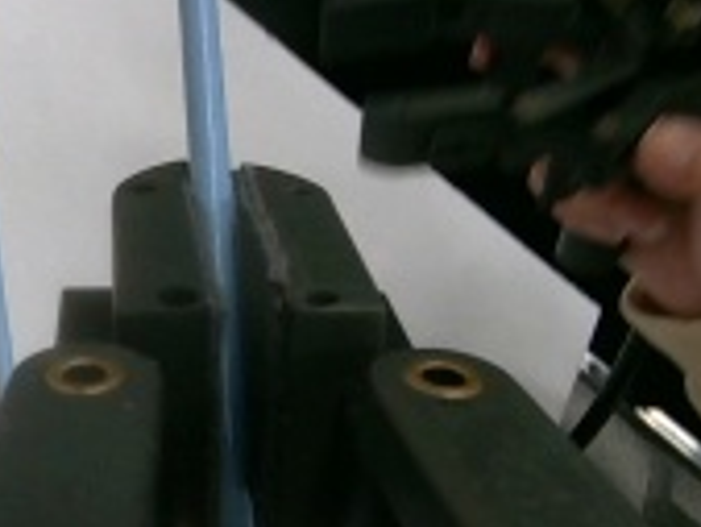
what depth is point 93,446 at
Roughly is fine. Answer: 7 centimetres
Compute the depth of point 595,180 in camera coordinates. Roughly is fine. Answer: 30 centimetres
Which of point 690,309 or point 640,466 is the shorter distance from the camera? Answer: Point 690,309
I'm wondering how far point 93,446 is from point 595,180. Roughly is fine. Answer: 26 centimetres
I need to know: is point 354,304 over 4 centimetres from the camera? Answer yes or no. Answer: Yes
